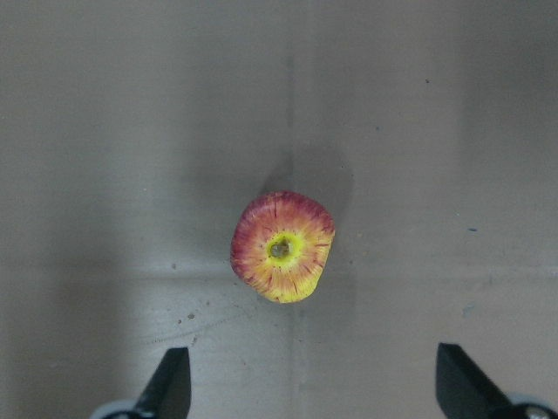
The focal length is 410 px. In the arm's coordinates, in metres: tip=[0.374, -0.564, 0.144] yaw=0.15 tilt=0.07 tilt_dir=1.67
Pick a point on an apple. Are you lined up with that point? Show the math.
Apple: pixel (285, 231)
Where the gripper would land: (301, 302)
Error right in the image ~ -0.009 m
Error up in the image ~ 0.043 m
Image right, in the arm's axes = (cos(yaw), sin(yaw)) = (cos(0.15), sin(0.15)) = (0.989, 0.149)
Image up, in the arm's axes = (-sin(yaw), cos(yaw)) = (-0.149, 0.989)
Move = error right * image right + error up * image up = -0.009 * (0.989, 0.149) + 0.043 * (-0.149, 0.989) = (-0.015, 0.041) m
New position = tip + move = (0.374, -0.564) + (-0.015, 0.041) = (0.359, -0.523) m
Distance to move = sqrt((-0.015)**2 + 0.041**2) = 0.044 m
Lined up (within 0.02 m)? 0.044 >= 0.02, so no
